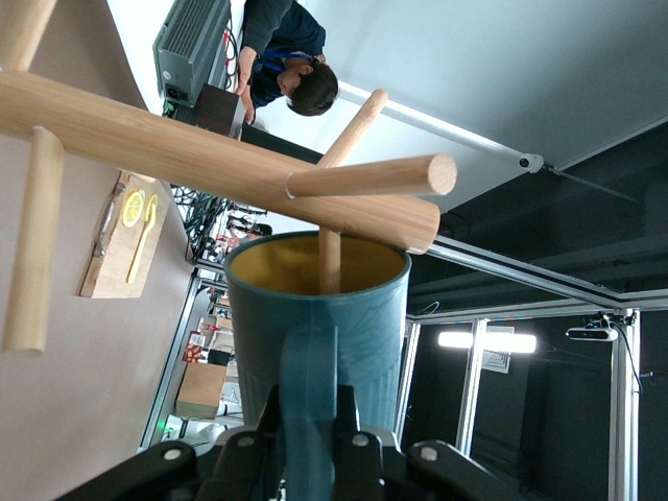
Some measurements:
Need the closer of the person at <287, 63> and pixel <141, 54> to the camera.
Pixel <141, 54>.
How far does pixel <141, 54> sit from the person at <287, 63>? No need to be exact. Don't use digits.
Four feet.
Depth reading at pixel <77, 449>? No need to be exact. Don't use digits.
Three feet.
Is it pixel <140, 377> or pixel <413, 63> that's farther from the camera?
Pixel <413, 63>.
